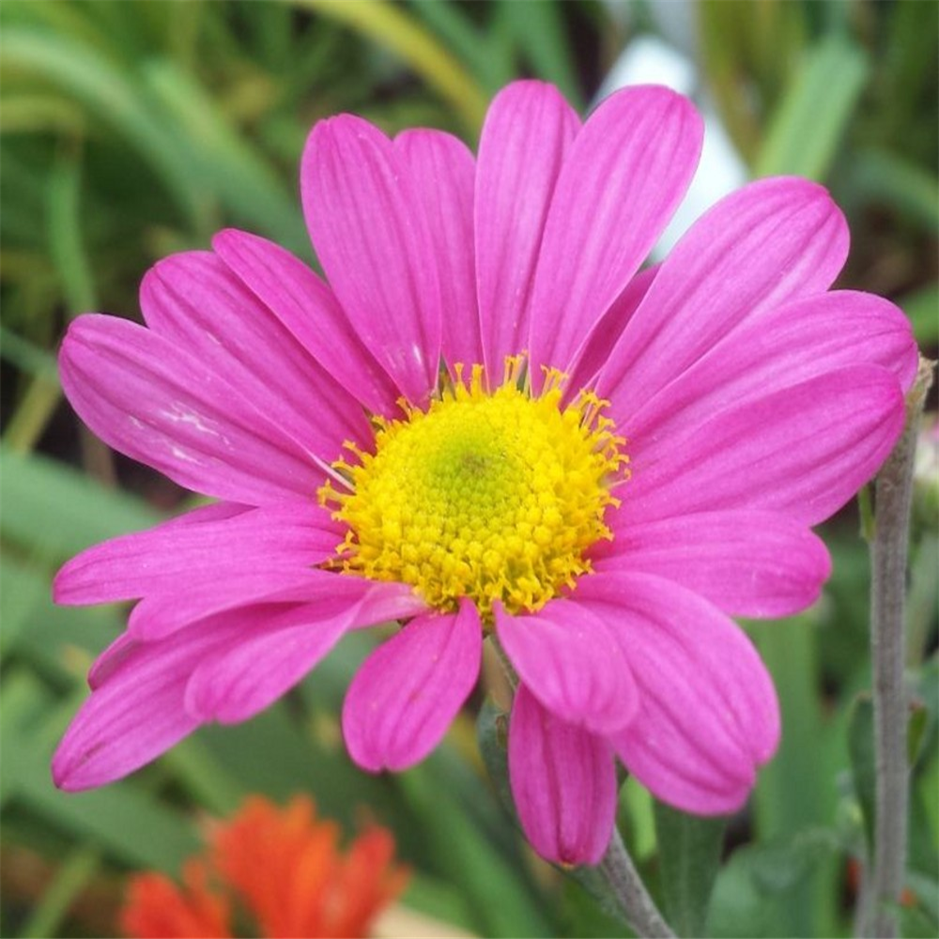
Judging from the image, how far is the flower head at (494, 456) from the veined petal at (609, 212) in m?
0.017 m
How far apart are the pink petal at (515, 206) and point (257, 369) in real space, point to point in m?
0.019 m
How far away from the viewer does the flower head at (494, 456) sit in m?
0.122 m
